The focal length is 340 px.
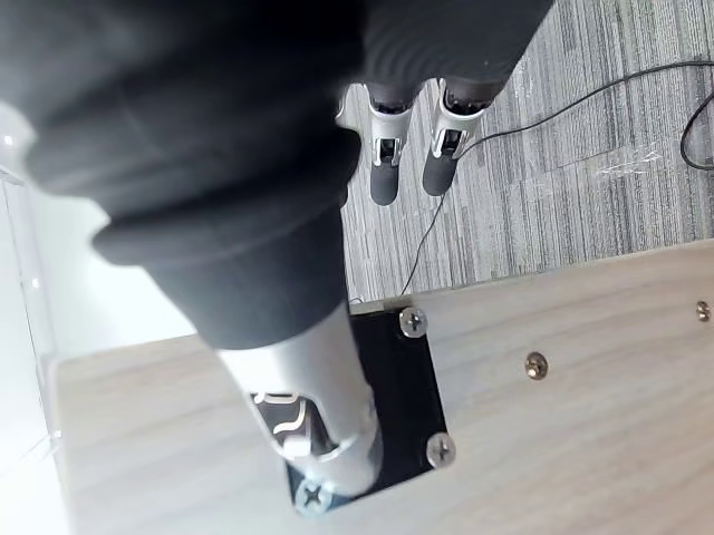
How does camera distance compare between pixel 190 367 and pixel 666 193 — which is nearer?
pixel 190 367

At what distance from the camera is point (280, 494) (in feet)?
0.273

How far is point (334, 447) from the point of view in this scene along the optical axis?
0.076 meters

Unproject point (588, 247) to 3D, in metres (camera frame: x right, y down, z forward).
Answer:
(0.558, -0.075, 0.779)

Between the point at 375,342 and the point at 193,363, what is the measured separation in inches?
1.93

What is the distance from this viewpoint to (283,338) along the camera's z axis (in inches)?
2.42

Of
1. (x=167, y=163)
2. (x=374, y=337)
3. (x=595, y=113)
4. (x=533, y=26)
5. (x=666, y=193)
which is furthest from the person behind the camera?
(x=595, y=113)

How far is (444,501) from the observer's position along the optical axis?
0.098 m

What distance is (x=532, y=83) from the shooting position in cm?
86.4

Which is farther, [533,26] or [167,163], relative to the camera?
[533,26]

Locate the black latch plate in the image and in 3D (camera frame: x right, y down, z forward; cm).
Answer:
(397,386), at (1.5, 3.1, 10.0)

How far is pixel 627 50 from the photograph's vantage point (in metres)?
0.669

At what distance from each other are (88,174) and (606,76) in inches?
38.58

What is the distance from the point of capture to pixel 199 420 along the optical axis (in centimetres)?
8.1

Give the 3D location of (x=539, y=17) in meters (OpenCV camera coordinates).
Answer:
(0.035, -0.048, 0.061)

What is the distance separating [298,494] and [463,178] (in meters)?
1.176

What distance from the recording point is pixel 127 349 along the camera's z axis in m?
0.080
